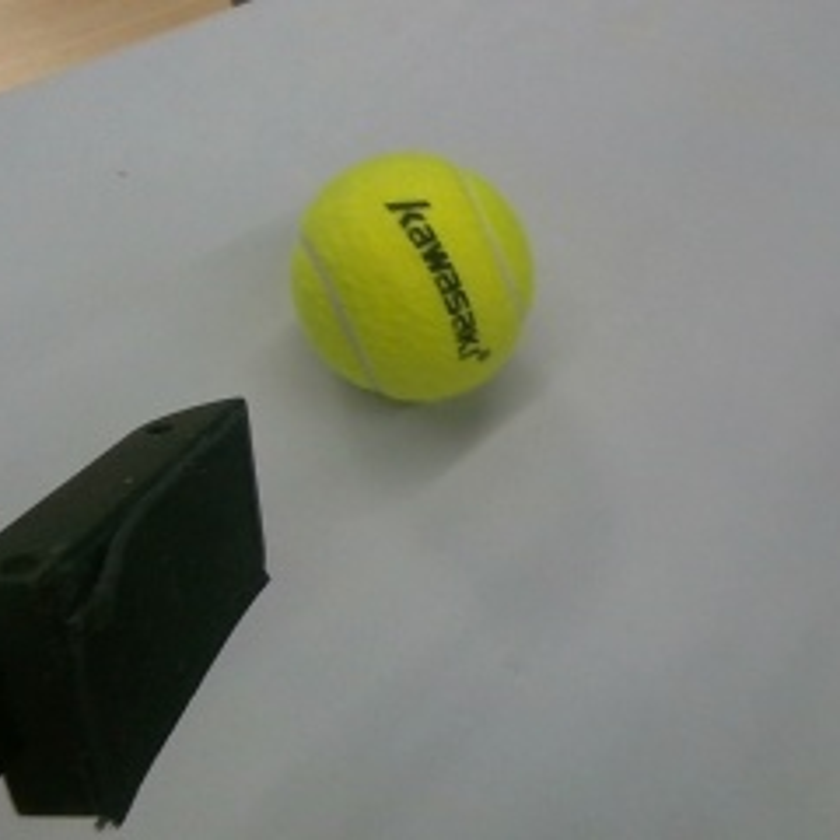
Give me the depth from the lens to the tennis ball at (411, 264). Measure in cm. around 18.1 centimetres
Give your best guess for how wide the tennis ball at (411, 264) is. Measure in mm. around 59 millimetres
